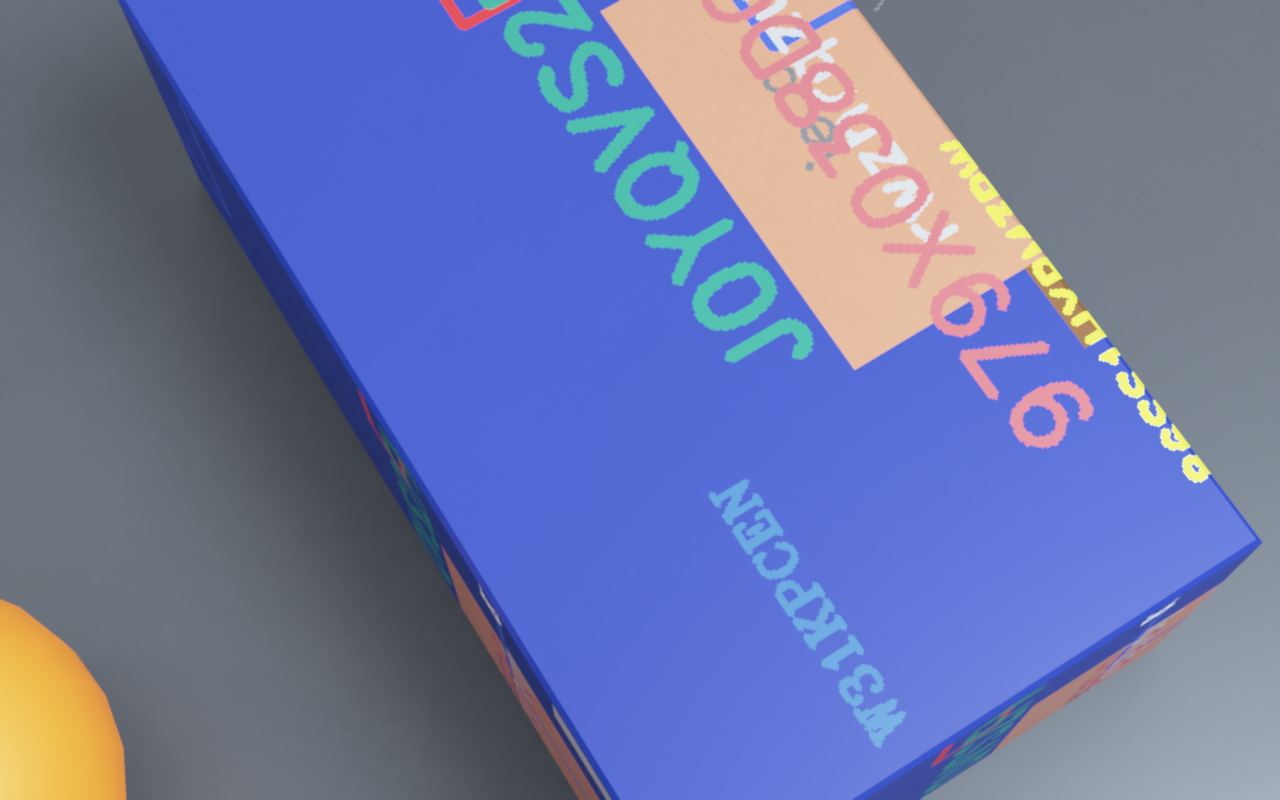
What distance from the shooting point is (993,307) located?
286 mm

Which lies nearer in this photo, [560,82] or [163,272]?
[560,82]

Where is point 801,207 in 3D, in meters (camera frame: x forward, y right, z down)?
(0.291, 0.023, -0.027)

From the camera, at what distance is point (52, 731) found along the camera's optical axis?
281 millimetres

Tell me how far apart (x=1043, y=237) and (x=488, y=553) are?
0.436 ft

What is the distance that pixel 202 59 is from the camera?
299 mm

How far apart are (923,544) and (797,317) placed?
37mm

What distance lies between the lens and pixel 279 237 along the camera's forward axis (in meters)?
0.289

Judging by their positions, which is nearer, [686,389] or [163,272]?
[686,389]

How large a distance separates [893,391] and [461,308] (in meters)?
0.061

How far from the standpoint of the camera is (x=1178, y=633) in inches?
13.11

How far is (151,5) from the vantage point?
0.302 meters

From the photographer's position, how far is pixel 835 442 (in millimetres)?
279

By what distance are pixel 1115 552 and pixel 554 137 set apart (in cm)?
9.8

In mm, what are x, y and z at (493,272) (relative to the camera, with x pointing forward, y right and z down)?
(288, -21, -18)

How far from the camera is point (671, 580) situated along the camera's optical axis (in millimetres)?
272

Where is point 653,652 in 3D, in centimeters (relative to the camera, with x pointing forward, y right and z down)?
(26.9, 0.2, 3.3)

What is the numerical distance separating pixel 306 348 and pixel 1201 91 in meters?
0.165

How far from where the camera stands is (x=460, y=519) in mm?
275

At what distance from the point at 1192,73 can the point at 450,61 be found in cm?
14.5
